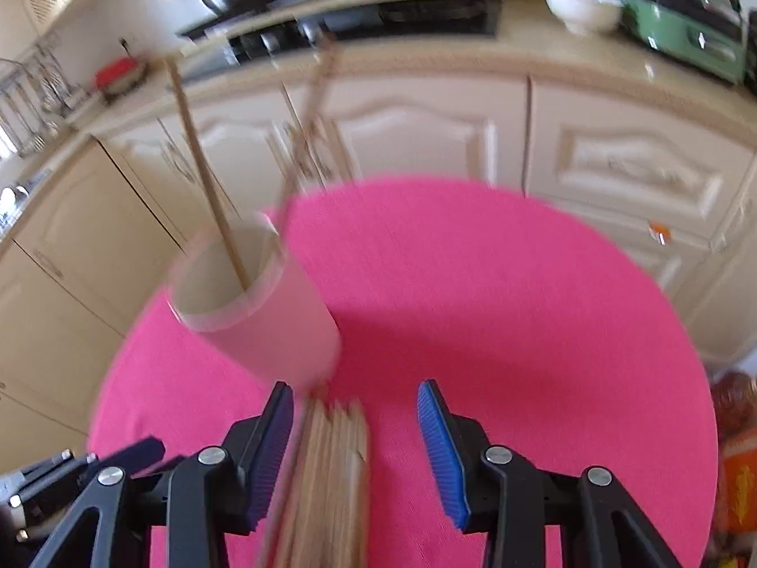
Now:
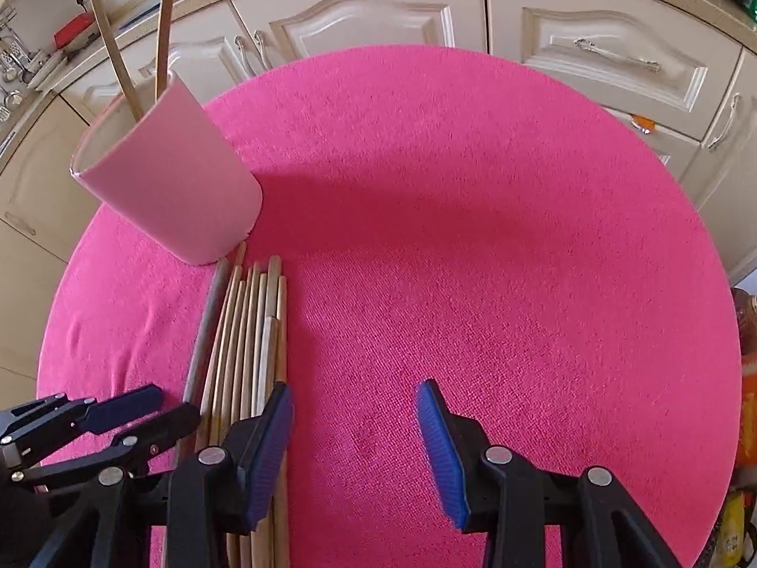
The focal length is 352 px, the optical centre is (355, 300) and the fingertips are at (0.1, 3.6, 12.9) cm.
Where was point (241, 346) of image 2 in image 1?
[327, 473]
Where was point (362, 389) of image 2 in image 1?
[430, 512]
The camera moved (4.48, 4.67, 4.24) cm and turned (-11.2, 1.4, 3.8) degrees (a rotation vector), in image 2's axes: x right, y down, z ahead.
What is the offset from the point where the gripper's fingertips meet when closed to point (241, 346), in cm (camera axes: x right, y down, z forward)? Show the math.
Same point in image 1: (327, 473)
Lens distortion: noticeable, but triangulation still works here
With the camera's turn undone = (327, 473) rotated by (11.2, -1.4, -3.8) degrees = (329, 396)
Disparity in x = 329 − 241 = 88 px
Pixels from centre = 329 − 355 = -26 px
Depth = (focal length × move right − pixels from centre × move ahead) ÷ disparity = (352 × 4.48 − (-26) × 4.24) ÷ 88 = (1576.96 − (-110.24)) ÷ 88 = 1687.2 ÷ 88 = 19.2 cm
Right of the camera ≈ -6.5 cm
Down from the camera ≈ 2.6 cm
Offset = (right, down, depth) − fingertips = (-6.5, 2.6, 19.2) − (0.1, 3.6, 12.9) = (-6.6, -1.0, 6.3) cm
Between the fingers? no
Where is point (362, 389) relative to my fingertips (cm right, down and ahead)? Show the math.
Same point in image 1: (430, 512)
Lens distortion: too large to triangulate
Depth ≈ 16.3 cm
Right of the camera = (x − centre x) × depth ÷ focal length = (362 − 355) × 16.3 ÷ 352 = 0.3 cm
Down from the camera = (y − centre y) × depth ÷ focal length = (389 − 300) × 16.3 ÷ 352 = 4.1 cm
Offset = (right, down, depth) − fingertips = (0.3, 4.1, 16.3) − (0.1, 3.6, 12.9) = (0.2, 0.5, 3.4) cm
Between the fingers? no
